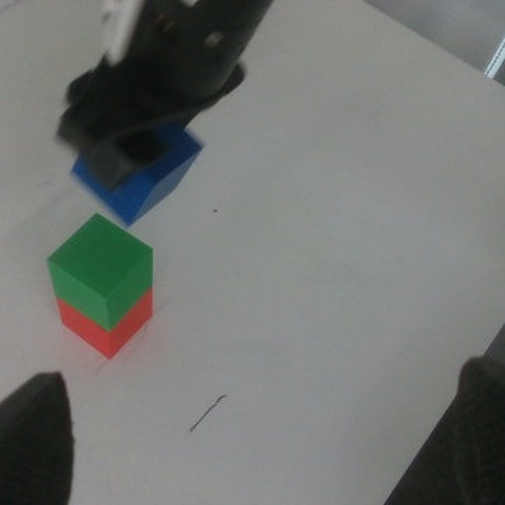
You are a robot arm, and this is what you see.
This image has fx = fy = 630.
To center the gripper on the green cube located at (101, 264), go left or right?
left
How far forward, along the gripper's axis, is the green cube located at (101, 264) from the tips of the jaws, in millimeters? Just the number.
287
